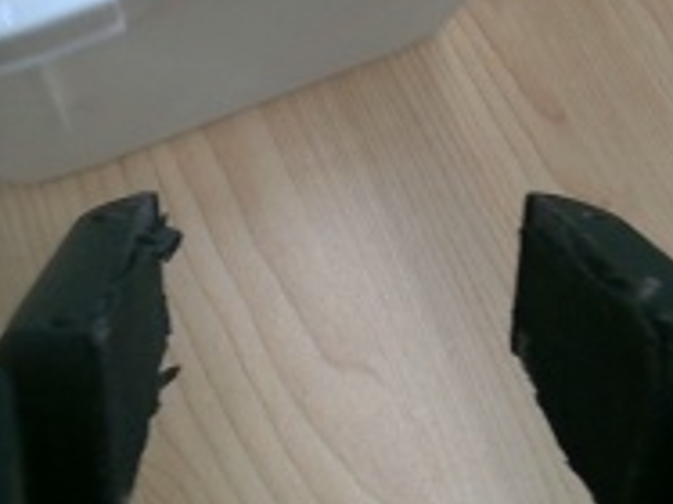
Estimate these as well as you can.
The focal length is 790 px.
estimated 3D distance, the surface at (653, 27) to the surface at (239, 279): 172 mm
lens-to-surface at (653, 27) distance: 282 mm
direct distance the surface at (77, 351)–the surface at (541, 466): 209 mm
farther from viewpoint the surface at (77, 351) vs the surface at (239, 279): the surface at (239, 279)
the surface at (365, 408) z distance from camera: 243 mm
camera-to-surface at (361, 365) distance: 244 mm
